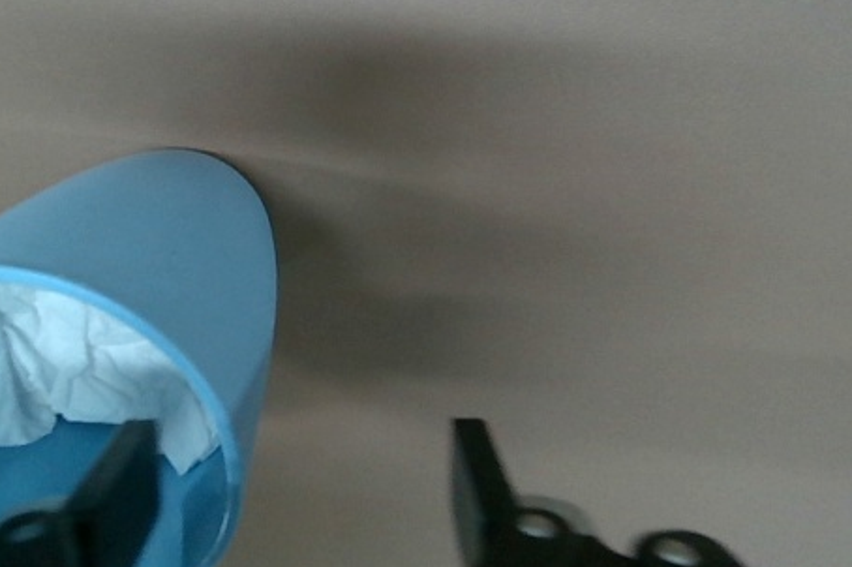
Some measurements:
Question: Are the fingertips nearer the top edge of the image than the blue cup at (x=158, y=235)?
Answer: no

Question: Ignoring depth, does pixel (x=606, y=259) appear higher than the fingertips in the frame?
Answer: yes

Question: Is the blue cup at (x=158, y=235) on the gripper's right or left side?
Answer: left

